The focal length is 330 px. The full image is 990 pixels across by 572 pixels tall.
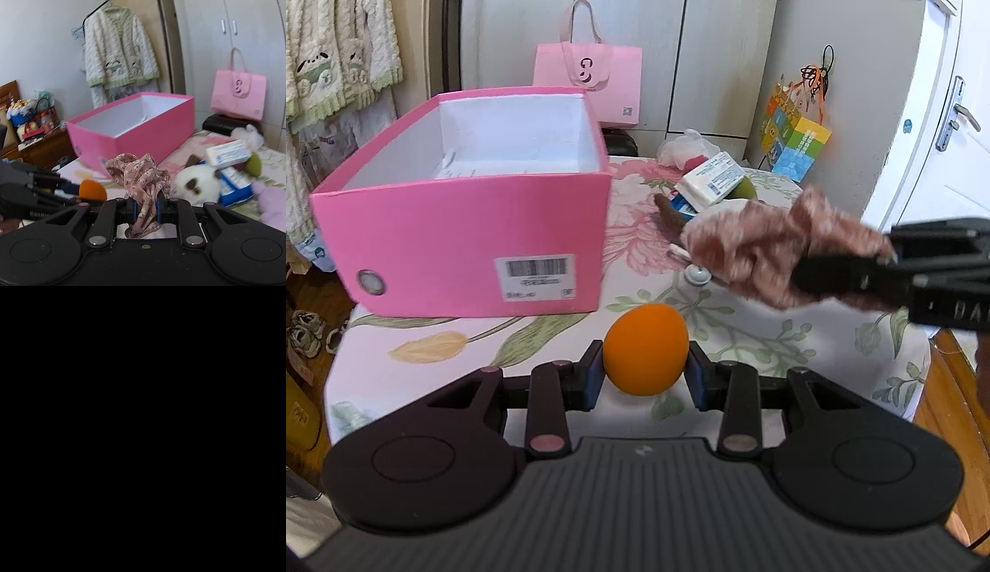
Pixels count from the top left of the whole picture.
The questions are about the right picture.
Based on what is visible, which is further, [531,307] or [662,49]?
[662,49]

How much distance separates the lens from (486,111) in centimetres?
35.9

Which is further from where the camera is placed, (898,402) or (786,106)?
(786,106)

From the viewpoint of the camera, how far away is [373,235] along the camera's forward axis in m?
0.151

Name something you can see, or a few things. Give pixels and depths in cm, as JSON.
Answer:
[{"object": "open pink box", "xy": [462, 237], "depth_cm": 16.9}, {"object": "orange sponge", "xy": [645, 347], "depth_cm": 13.0}, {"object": "flowered bedspread", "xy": [748, 343], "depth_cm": 23.4}]

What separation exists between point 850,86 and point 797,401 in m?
0.914

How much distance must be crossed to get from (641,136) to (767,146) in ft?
1.436

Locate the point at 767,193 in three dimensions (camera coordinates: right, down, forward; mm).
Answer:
(186, -114, 452)

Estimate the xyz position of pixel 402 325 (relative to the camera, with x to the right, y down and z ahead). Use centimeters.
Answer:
(-18.1, 4.1, 19.7)

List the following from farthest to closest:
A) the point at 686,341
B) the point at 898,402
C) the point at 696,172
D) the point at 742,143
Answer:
the point at 742,143 → the point at 696,172 → the point at 898,402 → the point at 686,341

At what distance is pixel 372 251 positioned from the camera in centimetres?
15.9

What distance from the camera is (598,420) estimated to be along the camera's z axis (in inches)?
6.92

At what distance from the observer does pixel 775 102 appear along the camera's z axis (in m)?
0.853

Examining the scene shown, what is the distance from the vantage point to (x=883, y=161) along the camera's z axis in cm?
58.0

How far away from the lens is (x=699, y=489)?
0.046 metres

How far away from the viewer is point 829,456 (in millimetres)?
49

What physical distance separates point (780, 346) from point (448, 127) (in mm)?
462

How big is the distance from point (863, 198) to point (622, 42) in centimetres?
83.0
